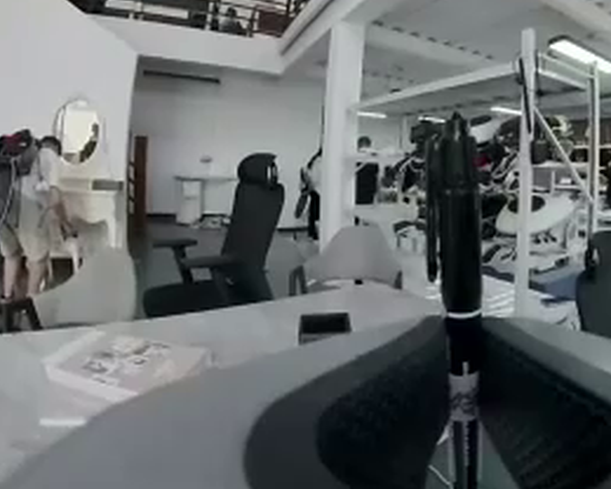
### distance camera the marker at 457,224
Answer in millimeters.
96 millimeters.

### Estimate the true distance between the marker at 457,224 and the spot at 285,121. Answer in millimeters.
6216 millimeters.

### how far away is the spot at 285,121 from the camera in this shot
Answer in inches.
234.7 inches.

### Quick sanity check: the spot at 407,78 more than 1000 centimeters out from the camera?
Nope.

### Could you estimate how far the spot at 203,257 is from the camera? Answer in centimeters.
162.3 centimeters.

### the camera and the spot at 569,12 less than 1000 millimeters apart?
Nope.

